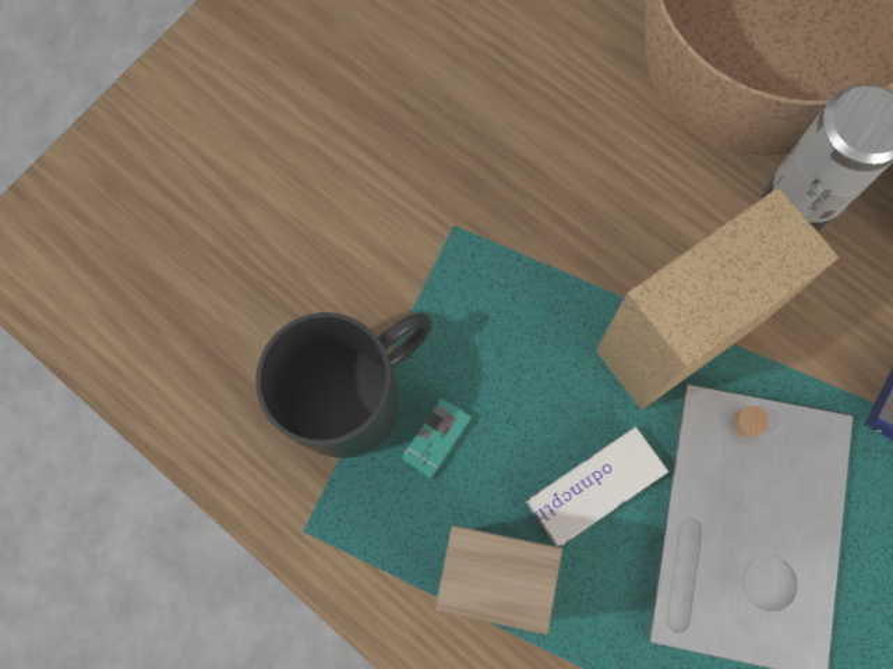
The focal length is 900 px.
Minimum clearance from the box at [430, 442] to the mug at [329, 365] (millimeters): 17
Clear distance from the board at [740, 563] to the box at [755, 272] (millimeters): 4
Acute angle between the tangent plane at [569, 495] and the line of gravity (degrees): 90
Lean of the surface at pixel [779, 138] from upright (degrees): 9
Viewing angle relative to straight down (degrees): 14
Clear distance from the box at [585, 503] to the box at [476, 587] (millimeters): 6
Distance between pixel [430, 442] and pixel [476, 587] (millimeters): 141
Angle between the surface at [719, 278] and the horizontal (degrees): 0
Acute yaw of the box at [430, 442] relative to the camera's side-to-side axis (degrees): 57
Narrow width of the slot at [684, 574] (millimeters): 16
